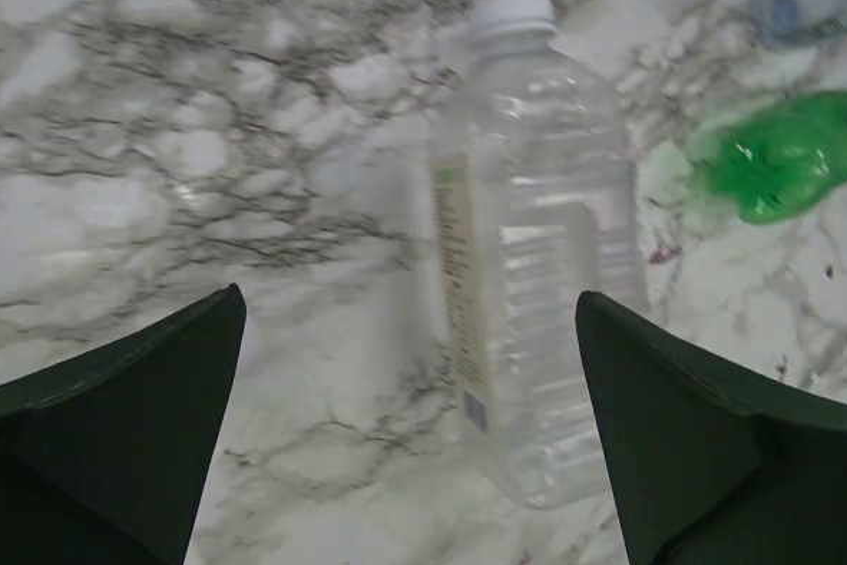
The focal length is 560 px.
A gripper sweeps horizontally across the image from the right edge to the left edge. Which does it pass first, the green bottle at (784, 157) or the white cap at (513, 9)?
a. the green bottle b. the white cap
a.
Approaching the white cap at (513, 9) to sweep it apart from the green bottle at (784, 157): come at it from the left or right, in camera terms?
a. right b. left
a.
Pulling a blind down over this picture from the top, which disappears first: the white cap at (513, 9) or the green bottle at (784, 157)?
a. the green bottle b. the white cap
b.
